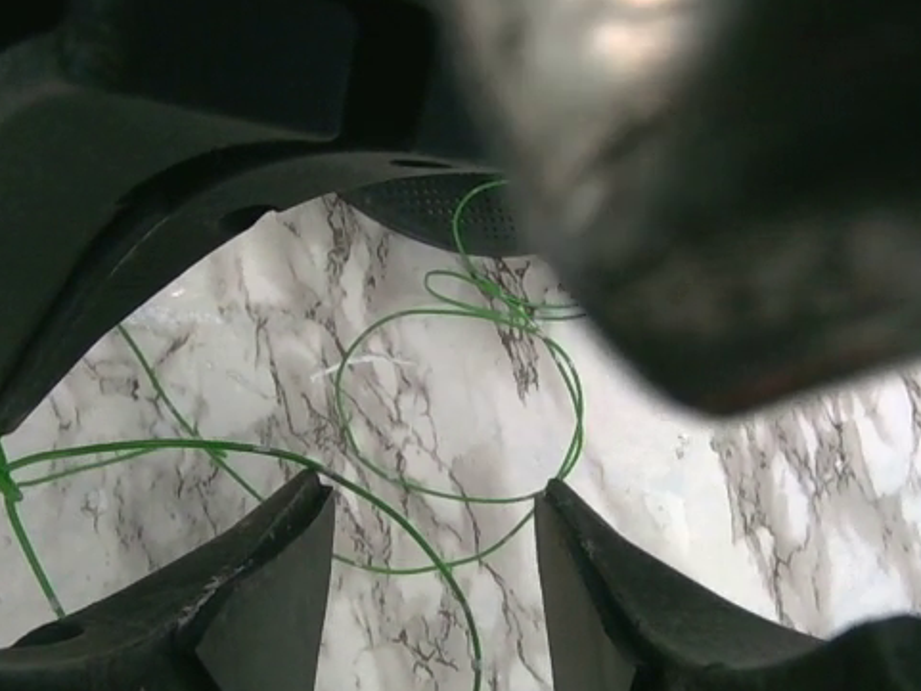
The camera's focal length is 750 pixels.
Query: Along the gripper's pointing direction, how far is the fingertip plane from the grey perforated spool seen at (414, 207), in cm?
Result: Roughly 17.5 cm ahead of the tips.
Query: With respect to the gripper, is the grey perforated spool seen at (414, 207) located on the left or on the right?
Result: The grey perforated spool seen at (414, 207)? left.
